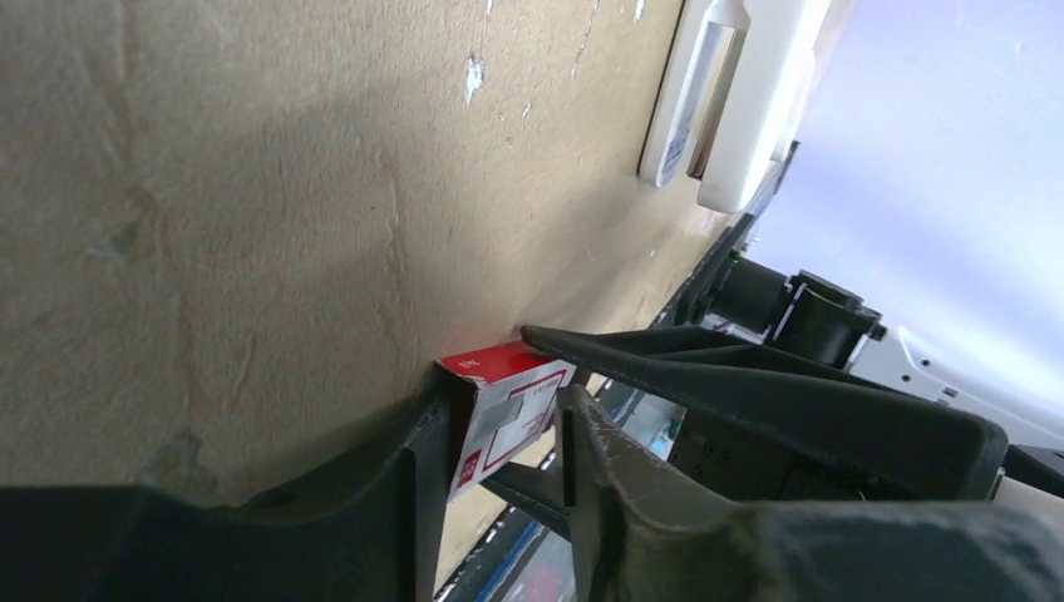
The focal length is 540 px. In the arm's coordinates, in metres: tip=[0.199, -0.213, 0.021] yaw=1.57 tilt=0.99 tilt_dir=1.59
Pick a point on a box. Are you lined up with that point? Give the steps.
Box: at (508, 408)
Where the gripper would land if it went straight down: (503, 392)
Gap right in the image: about 0.001 m
Gap up in the image: about -0.009 m
Image right, in the arm's axes = (cos(yaw), sin(yaw)) = (cos(1.57), sin(1.57)) = (0.001, 1.000)
Image up, in the arm's axes = (-sin(yaw), cos(yaw)) = (-1.000, 0.001)
Move = gap right * image right + gap up * image up = 0.001 * (0.001, 1.000) + (-0.009) * (-1.000, 0.001) = (0.009, 0.001) m
Goal = tip + move = (0.199, -0.213) + (0.009, 0.001) = (0.208, -0.212) m
Length of the move = sqrt(0.009^2 + 0.001^2) = 0.009 m
Lined up (within 0.02 m)? 0.009 < 0.02, so yes
